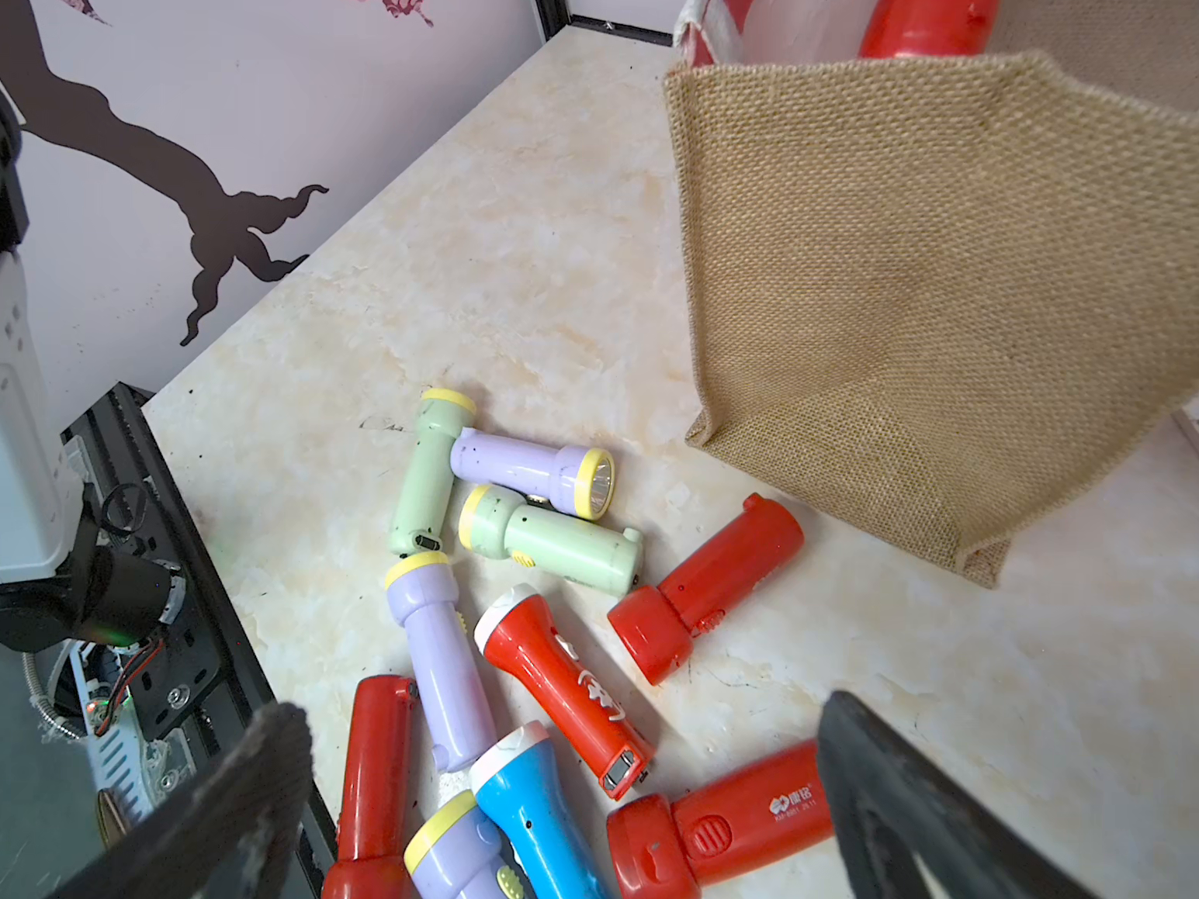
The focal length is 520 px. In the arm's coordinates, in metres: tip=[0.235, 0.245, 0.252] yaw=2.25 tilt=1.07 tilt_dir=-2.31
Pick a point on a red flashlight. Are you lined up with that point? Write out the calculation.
Red flashlight: pixel (667, 613)
Spot straight below the gripper: (681, 781)
Error right in the image ~ 0.005 m (as if seen from straight overhead; perspective puts the point's pixel left of the landing spot)
Error up in the image ~ 0.073 m
Image right, in the arm's axes = (cos(yaw), sin(yaw)) = (cos(2.25), sin(2.25)) = (-0.628, 0.778)
Image up, in the arm's axes = (-sin(yaw), cos(yaw)) = (-0.778, -0.628)
Move = error right * image right + error up * image up = 0.005 * (-0.628, 0.778) + 0.073 * (-0.778, -0.628) = (-0.060, -0.042) m
Goal = tip + move = (0.235, 0.245) + (-0.060, -0.042) = (0.175, 0.203) m
Distance to move = sqrt((-0.060)**2 + (-0.042)**2) = 0.073 m
Lined up (within 0.02 m)? 0.073 >= 0.02, so no
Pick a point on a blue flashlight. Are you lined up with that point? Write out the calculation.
Blue flashlight: pixel (512, 775)
Spot straight below the gripper: (681, 781)
Error right in the image ~ -0.083 m
Error up in the image ~ 0.000 m
Image right, in the arm's axes = (cos(yaw), sin(yaw)) = (cos(2.25), sin(2.25)) = (-0.628, 0.778)
Image up, in the arm's axes = (-sin(yaw), cos(yaw)) = (-0.778, -0.628)
Move = error right * image right + error up * image up = -0.083 * (-0.628, 0.778) + 0.000 * (-0.778, -0.628) = (0.052, -0.065) m
Goal = tip + move = (0.235, 0.245) + (0.052, -0.065) = (0.287, 0.180) m
Distance to move = sqrt(0.052**2 + (-0.065)**2) = 0.083 m
Lined up (within 0.02 m)? 0.083 >= 0.02, so no
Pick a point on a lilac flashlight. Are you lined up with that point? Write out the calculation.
Lilac flashlight: pixel (569, 478)
Spot straight below the gripper: (681, 781)
Error right in the image ~ -0.052 m
Error up in the image ~ 0.157 m
Image right, in the arm's axes = (cos(yaw), sin(yaw)) = (cos(2.25), sin(2.25)) = (-0.628, 0.778)
Image up, in the arm's axes = (-sin(yaw), cos(yaw)) = (-0.778, -0.628)
Move = error right * image right + error up * image up = -0.052 * (-0.628, 0.778) + 0.157 * (-0.778, -0.628) = (-0.089, -0.139) m
Goal = tip + move = (0.235, 0.245) + (-0.089, -0.139) = (0.146, 0.106) m
Distance to move = sqrt((-0.089)**2 + (-0.139)**2) = 0.165 m
Lined up (within 0.02 m)? 0.165 >= 0.02, so no
